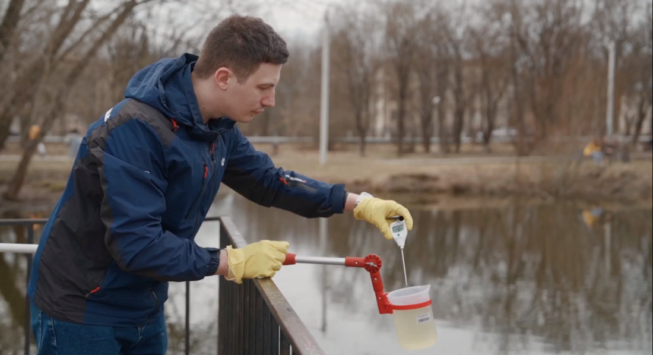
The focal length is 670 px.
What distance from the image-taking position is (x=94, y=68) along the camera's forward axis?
52.1 ft

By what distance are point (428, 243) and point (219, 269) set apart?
948cm

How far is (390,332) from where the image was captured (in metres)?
6.68

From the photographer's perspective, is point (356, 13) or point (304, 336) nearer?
point (304, 336)

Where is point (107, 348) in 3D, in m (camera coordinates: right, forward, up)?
(-0.67, 2.04, -0.52)

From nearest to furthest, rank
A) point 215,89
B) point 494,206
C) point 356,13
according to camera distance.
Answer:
point 215,89 → point 494,206 → point 356,13

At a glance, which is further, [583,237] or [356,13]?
[356,13]

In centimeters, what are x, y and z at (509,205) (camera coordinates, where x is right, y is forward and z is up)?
(465, 1697, -72)

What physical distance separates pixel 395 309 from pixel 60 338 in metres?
1.12

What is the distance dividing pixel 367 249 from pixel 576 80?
11.5 meters

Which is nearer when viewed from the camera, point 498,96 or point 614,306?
point 614,306

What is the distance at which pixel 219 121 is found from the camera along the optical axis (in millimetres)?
2195

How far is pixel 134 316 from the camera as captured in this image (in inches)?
82.1

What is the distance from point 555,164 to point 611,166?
178cm

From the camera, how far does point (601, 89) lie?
18.9 metres

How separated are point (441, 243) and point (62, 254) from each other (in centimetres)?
985

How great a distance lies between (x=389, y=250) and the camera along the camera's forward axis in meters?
10.5

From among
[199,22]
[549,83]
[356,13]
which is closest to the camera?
[199,22]

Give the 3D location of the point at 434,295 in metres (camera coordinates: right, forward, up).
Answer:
(1.29, 7.99, -1.42)

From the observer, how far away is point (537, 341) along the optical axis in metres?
6.63

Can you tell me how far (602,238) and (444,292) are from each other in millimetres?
5170

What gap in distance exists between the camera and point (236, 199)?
17.7 m

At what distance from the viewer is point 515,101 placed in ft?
98.5
